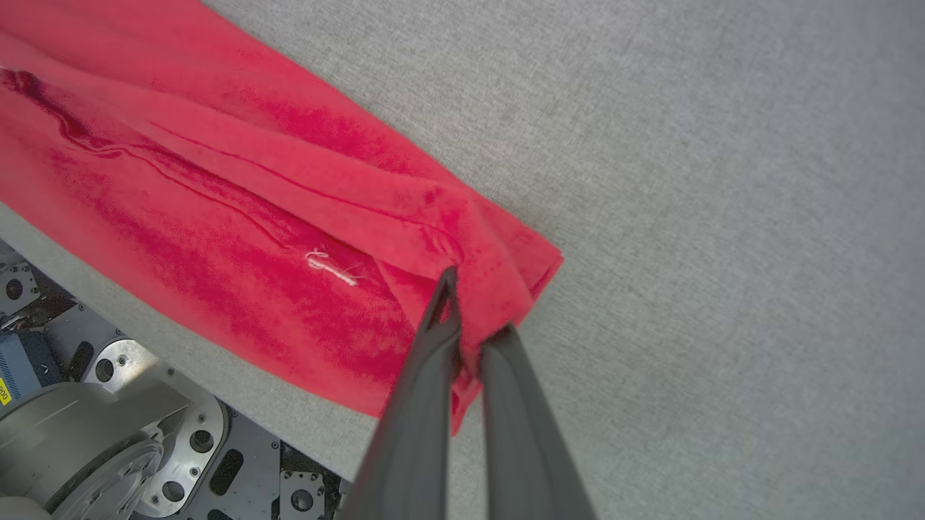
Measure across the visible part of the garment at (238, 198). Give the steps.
True size ≈ 13.9 cm
Edge pixels: (165, 314), (315, 76)
Size in pixels = √((315 − 165)² + (314 − 76)²) = 281 px
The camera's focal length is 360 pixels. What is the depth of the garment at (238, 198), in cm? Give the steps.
Distance = focal length × true size ÷ size in pixels = 360 × 13.9 ÷ 281 = 17.8 cm
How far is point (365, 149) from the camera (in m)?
0.161
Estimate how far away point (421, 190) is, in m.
0.151
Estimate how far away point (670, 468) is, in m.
0.171
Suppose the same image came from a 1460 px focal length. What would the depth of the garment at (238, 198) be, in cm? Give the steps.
Distance = focal length × true size ÷ size in pixels = 1460 × 13.9 ÷ 281 = 72.2 cm
